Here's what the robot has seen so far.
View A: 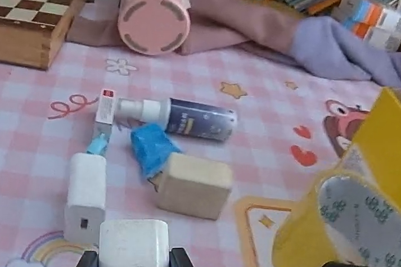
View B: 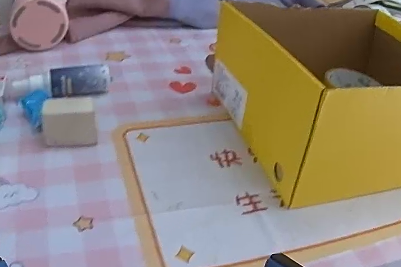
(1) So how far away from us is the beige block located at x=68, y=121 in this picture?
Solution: 40.4 cm
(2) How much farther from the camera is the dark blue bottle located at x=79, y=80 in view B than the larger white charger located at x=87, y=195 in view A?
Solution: 20.1 cm
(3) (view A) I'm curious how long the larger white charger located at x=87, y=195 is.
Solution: 6.8 cm
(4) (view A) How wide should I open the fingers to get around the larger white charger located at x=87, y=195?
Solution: 2.6 cm
